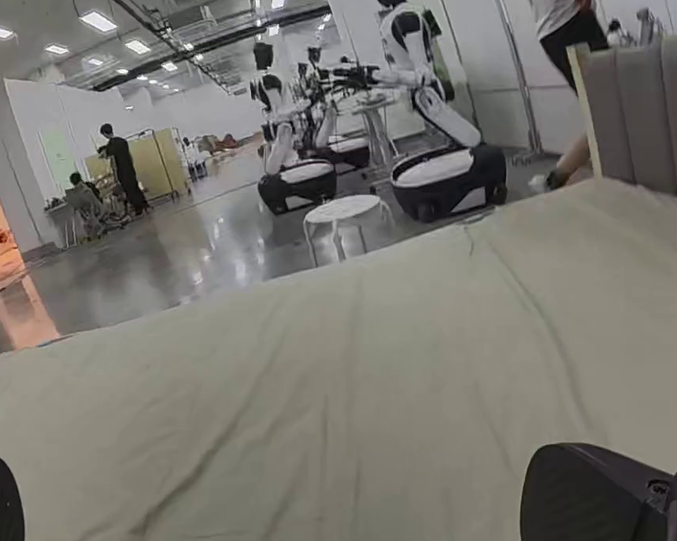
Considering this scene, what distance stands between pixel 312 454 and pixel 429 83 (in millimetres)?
2398

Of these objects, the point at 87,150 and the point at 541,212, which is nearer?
the point at 541,212

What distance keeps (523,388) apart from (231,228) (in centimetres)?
406.8

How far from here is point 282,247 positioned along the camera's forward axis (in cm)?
320.9

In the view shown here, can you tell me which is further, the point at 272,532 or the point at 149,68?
the point at 149,68

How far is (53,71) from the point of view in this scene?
22.144ft

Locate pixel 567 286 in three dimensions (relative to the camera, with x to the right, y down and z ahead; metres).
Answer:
(0.392, 0.031, 0.712)

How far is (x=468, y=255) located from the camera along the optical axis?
96.7cm

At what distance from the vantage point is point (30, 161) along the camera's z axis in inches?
232.61

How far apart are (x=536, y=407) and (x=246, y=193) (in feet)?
19.480

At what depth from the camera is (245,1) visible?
747.8cm

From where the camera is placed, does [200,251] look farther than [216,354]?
Yes

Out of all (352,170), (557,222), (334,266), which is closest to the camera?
(557,222)

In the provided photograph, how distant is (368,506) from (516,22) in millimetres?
3486

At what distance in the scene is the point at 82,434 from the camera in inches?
25.58

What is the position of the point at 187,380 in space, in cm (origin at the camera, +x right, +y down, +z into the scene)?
(-26.7, 20.4, 76.4)

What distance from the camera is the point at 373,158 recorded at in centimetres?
520.7

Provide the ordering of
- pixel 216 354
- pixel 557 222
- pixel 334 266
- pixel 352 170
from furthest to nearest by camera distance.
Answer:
pixel 352 170 > pixel 334 266 > pixel 557 222 > pixel 216 354

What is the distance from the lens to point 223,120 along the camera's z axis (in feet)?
24.949

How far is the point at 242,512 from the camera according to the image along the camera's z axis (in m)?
0.449

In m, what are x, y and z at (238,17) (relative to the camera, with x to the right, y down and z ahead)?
(-1.803, -4.873, 7.557)

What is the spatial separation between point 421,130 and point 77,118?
6046mm

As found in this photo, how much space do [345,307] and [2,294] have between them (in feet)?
19.154
